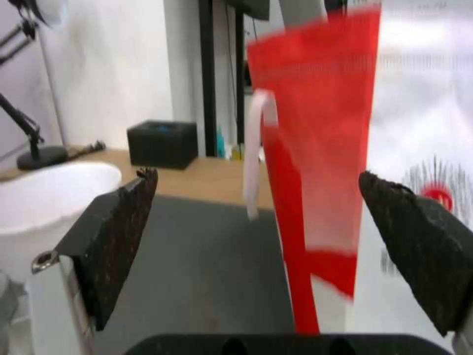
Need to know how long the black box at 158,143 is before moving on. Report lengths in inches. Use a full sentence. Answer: The longest side of the black box at 158,143 is approximately 8.9 in.
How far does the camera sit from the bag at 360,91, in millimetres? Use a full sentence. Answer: The depth of the bag at 360,91 is 167 mm.
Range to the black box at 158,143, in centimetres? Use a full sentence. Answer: The depth of the black box at 158,143 is 77.6 cm.
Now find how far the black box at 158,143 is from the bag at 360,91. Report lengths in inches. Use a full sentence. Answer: The bag at 360,91 and the black box at 158,143 sit about 27.5 in from each other.
